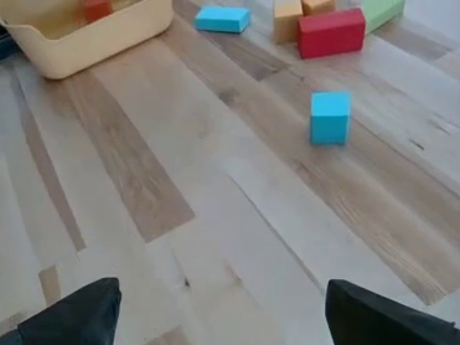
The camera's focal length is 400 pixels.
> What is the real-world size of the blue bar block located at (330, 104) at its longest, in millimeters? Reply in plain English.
Measured end to end, the blue bar block located at (330, 104) is approximately 43 mm.
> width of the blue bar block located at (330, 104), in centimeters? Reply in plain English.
Measured across, the blue bar block located at (330, 104) comes to 3.0 cm.
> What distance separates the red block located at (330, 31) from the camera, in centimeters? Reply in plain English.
Measured from the camera, the red block located at (330, 31) is 39.7 cm away.
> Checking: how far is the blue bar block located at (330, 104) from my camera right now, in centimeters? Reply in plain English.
In this image, the depth of the blue bar block located at (330, 104) is roughly 32.9 cm.
